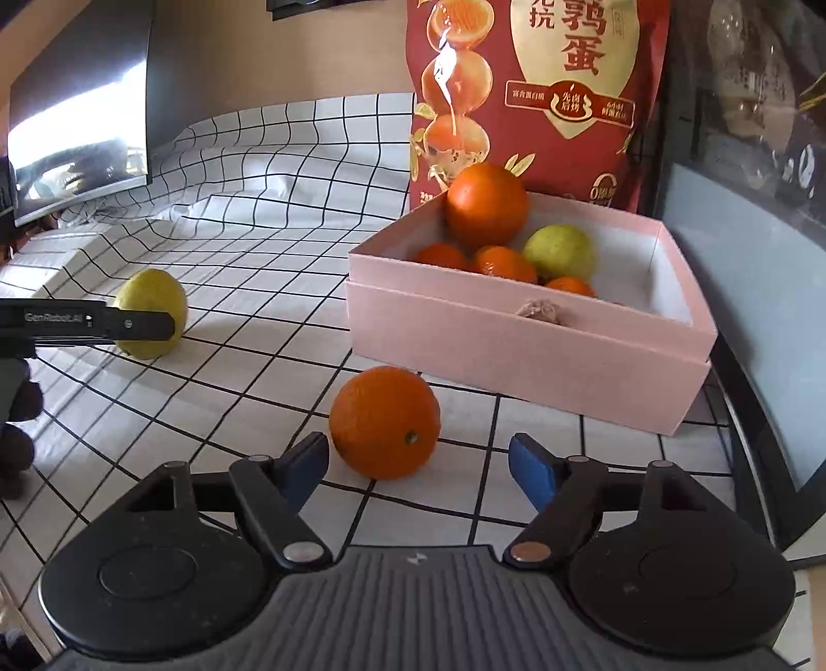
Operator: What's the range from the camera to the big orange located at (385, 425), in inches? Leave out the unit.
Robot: 4.8
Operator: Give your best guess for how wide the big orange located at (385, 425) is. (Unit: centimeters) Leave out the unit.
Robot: 3.8
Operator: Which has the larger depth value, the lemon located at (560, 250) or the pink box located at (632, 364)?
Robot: lemon
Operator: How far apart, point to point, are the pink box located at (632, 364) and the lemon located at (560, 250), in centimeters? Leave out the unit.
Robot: 12.1
